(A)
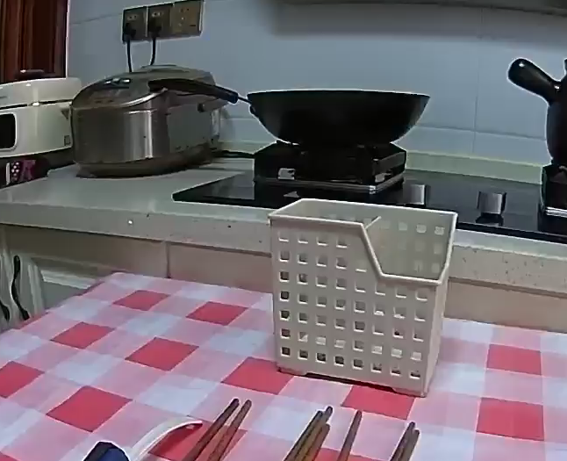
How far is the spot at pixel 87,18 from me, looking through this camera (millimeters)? 1444 millimetres.
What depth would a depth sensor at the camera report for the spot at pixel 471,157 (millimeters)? 1107 millimetres.
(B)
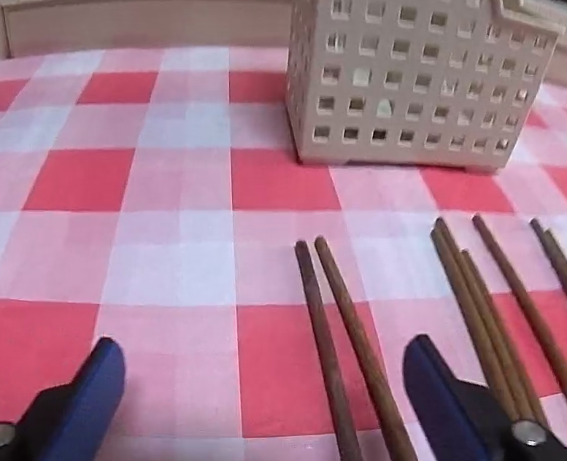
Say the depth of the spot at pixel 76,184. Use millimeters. 226 millimetres.
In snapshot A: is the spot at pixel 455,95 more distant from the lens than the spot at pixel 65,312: Yep.
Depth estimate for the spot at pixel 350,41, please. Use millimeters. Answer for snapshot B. 205 millimetres.
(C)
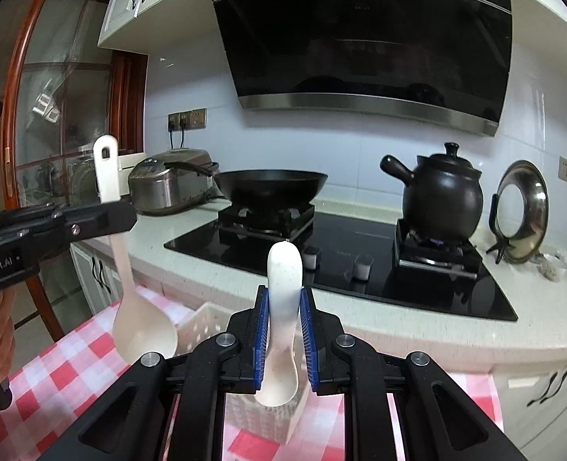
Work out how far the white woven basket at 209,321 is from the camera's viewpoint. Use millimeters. 274 millimetres.
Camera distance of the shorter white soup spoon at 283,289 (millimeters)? 116 millimetres.
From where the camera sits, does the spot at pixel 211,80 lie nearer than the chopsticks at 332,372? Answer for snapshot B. Nope.
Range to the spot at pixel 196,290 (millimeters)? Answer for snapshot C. 429 millimetres.
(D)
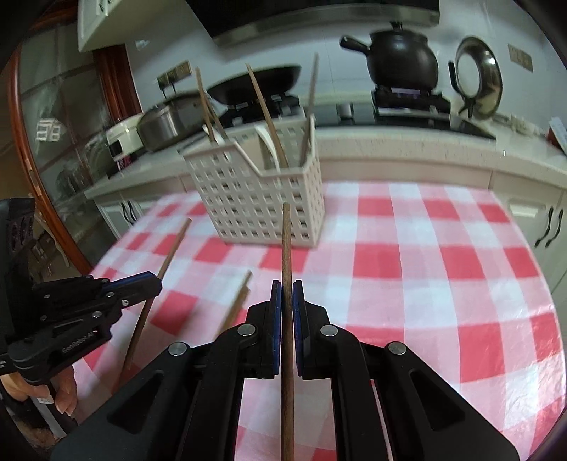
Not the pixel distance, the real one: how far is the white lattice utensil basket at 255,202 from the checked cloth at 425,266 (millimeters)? 210 millimetres.
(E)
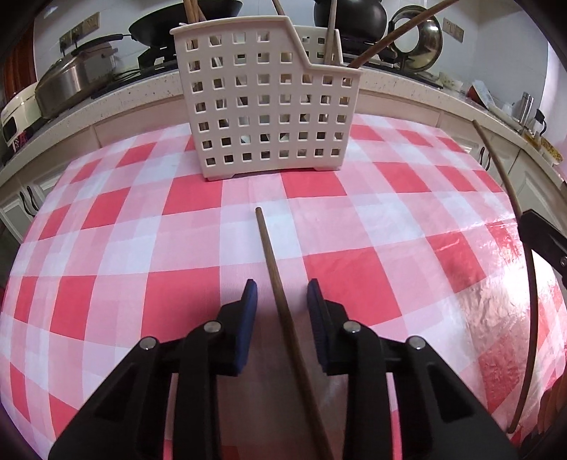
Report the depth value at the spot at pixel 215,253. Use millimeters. 150 millimetres.
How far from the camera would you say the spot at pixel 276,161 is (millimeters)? 197 millimetres.
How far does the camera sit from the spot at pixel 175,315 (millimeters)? 118 millimetres.
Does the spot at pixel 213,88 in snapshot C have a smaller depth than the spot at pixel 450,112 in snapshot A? Yep.
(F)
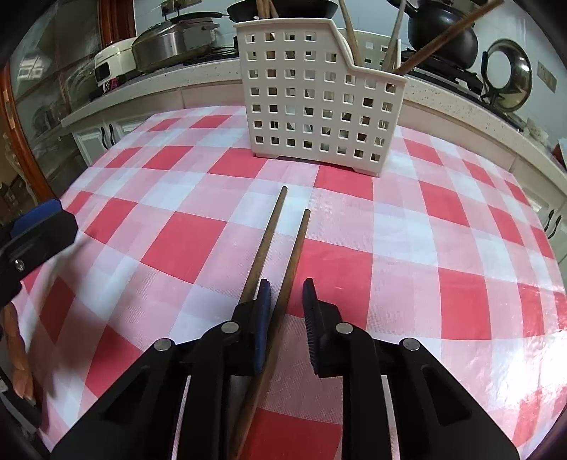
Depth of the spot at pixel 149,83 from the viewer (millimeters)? 333 millimetres.
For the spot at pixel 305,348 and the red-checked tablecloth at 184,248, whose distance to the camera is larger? The red-checked tablecloth at 184,248.
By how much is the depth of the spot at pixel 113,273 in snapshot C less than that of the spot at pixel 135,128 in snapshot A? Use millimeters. 376 millimetres.
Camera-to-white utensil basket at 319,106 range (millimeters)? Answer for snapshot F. 167 millimetres.
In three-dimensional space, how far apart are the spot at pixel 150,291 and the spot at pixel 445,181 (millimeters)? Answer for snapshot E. 336 millimetres.
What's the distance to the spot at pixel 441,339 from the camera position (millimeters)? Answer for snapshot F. 103 millimetres.
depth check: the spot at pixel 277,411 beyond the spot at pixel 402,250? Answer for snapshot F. Nope.
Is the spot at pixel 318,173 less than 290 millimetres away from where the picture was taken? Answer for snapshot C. Nope.
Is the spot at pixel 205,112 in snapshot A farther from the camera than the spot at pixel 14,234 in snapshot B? Yep.
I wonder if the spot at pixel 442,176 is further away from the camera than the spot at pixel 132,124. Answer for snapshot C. Nope.
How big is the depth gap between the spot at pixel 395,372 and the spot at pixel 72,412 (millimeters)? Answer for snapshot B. 86 millimetres.
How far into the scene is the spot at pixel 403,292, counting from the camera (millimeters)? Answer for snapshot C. 395 millimetres.
